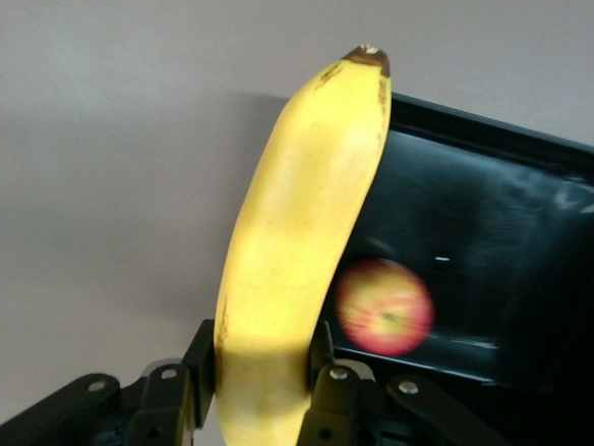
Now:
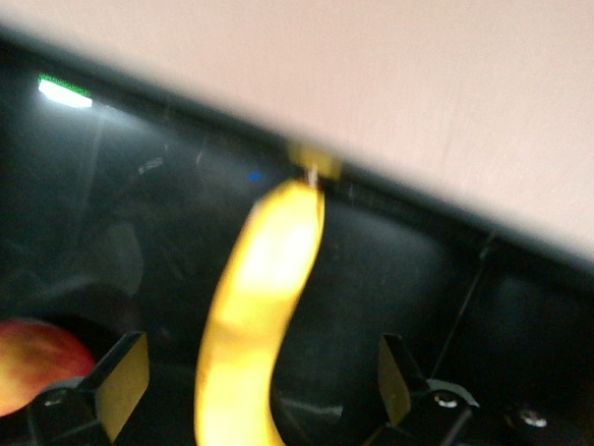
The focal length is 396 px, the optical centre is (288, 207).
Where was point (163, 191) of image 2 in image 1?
[436, 173]
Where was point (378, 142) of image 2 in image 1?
[565, 127]
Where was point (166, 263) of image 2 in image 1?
[438, 216]
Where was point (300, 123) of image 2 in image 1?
[517, 122]
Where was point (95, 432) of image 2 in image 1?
on the gripper
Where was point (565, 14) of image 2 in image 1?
out of view
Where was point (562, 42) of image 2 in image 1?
out of view
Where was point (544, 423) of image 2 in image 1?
on the gripper
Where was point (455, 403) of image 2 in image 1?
on the gripper
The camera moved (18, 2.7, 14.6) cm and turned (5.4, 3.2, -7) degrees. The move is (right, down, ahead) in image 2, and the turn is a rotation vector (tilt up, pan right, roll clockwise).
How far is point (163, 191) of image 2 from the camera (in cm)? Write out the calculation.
In image 1: (436, 173)
Lens distortion: small
With the camera's turn undone = (436, 173) rotated by (-5.4, -3.2, 7) degrees = (412, 227)
Parallax in x = 412 − 163 = 249 px
Pixels from centre = 412 − 288 = 124 px
Depth = (focal length × move right − pixels from centre × move ahead) / parallax = (396 × 18 − 124 × 14.6) / 249 = (7128 − 1810.4) / 249 = 5317.6 / 249 = 21.4 cm
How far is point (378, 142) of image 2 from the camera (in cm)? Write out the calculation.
In image 1: (565, 127)
Lens distortion: small
With the camera's turn undone = (565, 127) rotated by (-5.4, -3.2, 7) degrees = (536, 199)
Parallax in x = 536 − 378 = 158 px
Pixels from centre = 536 − 288 = 248 px
Depth = (focal length × move right − pixels from centre × move ahead) / parallax = (396 × 18 − 248 × 14.6) / 158 = (7128 − 3620.8) / 158 = 3507.2 / 158 = 22.2 cm
